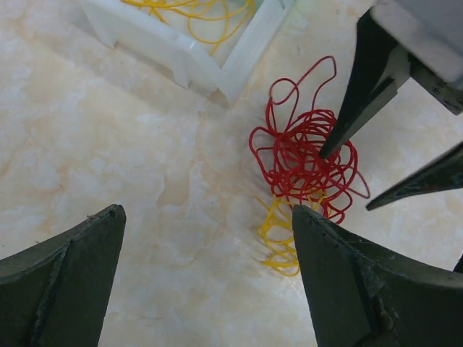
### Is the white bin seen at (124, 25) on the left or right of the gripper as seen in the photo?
Left

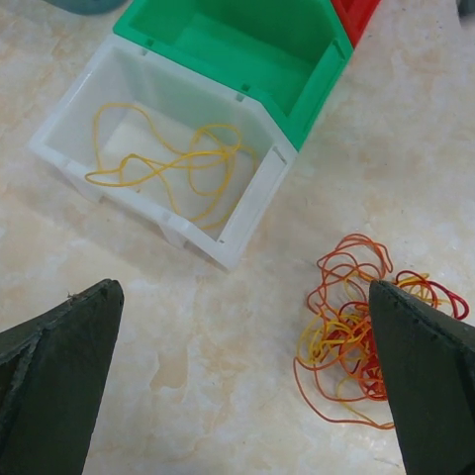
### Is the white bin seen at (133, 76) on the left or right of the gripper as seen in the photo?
Left

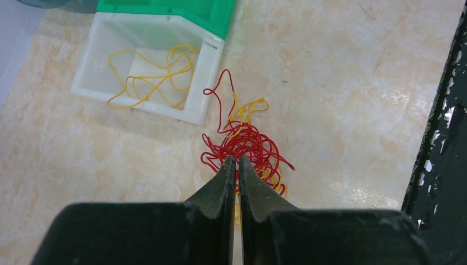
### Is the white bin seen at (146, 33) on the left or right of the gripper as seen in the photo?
Left

